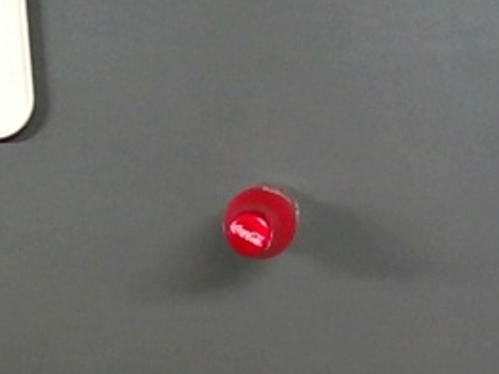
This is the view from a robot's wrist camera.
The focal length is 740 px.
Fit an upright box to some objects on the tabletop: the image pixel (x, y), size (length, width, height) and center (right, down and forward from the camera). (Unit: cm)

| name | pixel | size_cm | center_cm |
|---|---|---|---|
| red bottle | [261, 222] | [4.5, 4.4, 16.2] | [1.2, 2.2, 54.9] |

